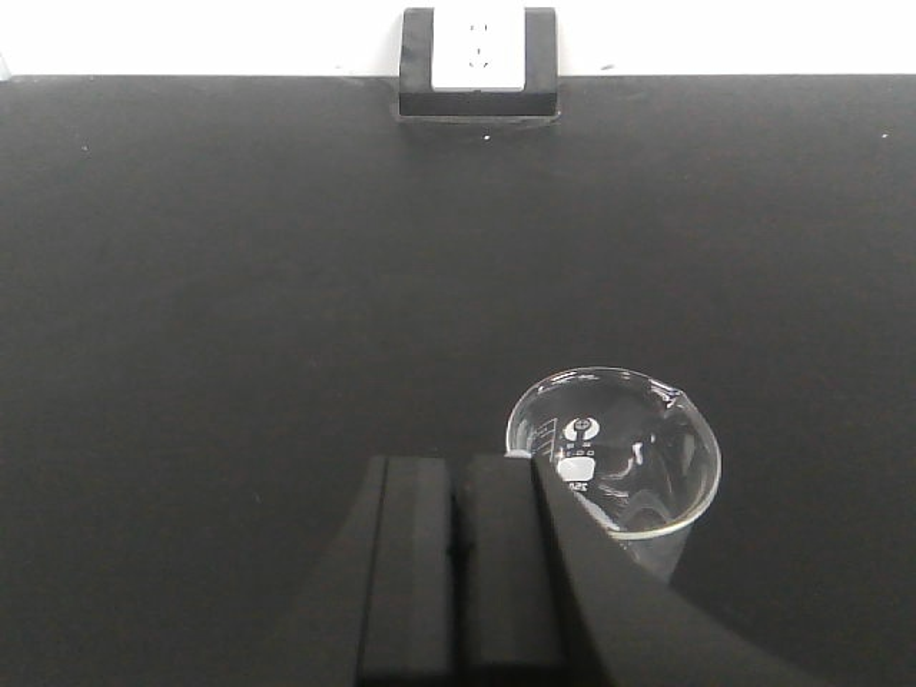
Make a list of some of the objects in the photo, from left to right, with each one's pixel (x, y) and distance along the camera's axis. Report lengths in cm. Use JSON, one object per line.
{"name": "white power outlet", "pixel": [481, 47], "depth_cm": 66.1}
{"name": "clear glass beaker", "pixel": [637, 454], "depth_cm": 30.2}

